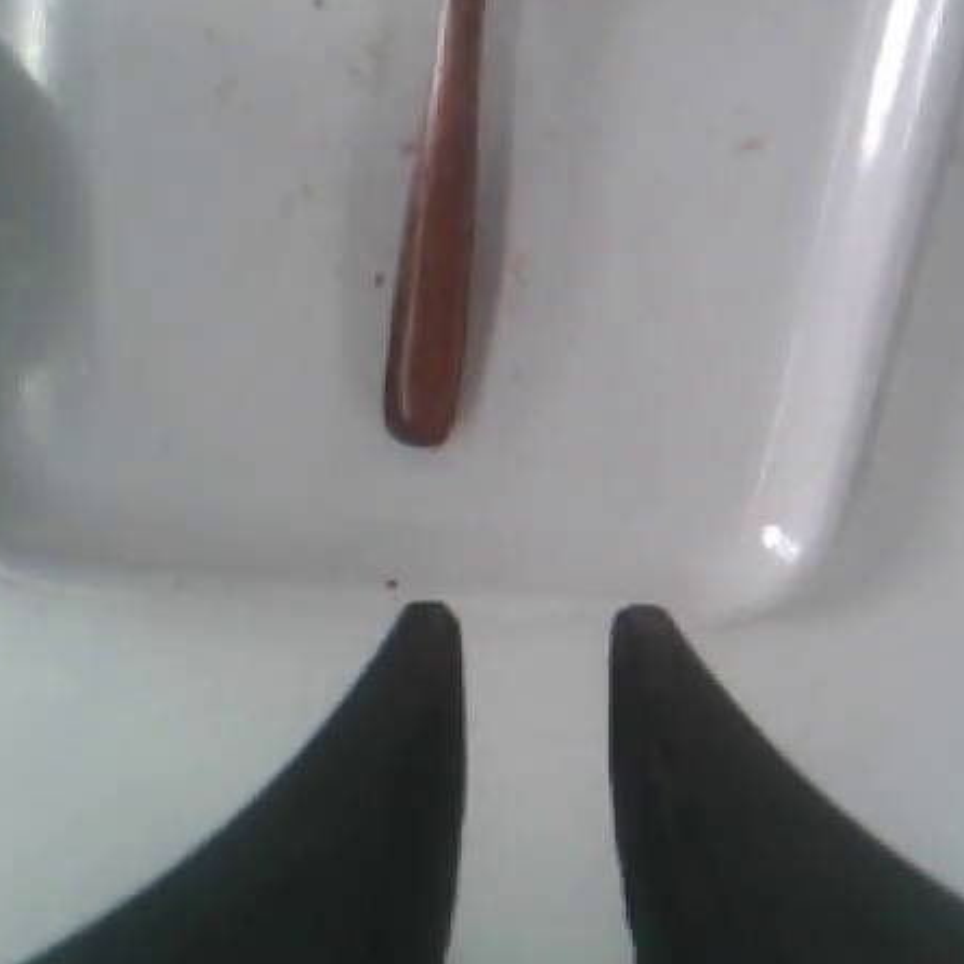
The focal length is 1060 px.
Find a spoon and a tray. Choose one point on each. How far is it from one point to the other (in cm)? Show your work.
Spoon: pixel (440, 261), depth ≈ 21.6 cm
Tray: pixel (880, 261), depth ≈ 22.5 cm
Offset across the image ≈ 9.1 cm
Depth offset = 22.5 − 21.6 = 0.9 cm
Straight-line distance = √(offset across the image² + depth offset²) = √(9.1² + 0.9²) = 9.1 cm
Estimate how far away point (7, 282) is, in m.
0.218
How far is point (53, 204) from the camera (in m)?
0.213
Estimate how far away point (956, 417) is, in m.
0.236
